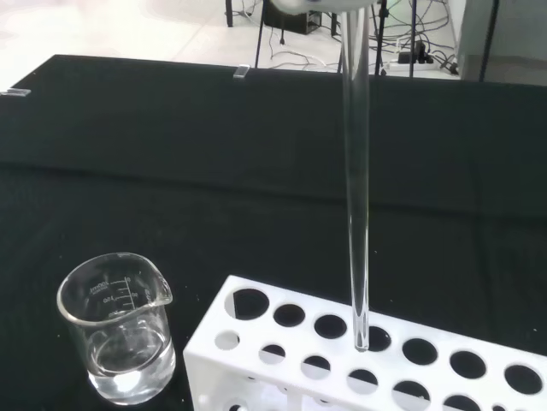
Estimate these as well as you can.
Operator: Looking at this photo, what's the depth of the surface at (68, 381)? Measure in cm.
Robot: About 41.3 cm.
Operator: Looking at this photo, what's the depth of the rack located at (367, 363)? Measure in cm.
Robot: About 31.8 cm.
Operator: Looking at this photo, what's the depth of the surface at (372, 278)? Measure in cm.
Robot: About 49.4 cm.
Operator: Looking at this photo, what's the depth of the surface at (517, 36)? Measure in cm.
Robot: About 206.5 cm.
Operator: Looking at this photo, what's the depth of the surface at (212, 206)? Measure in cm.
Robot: About 58.2 cm.
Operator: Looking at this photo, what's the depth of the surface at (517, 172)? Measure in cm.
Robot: About 62.5 cm.
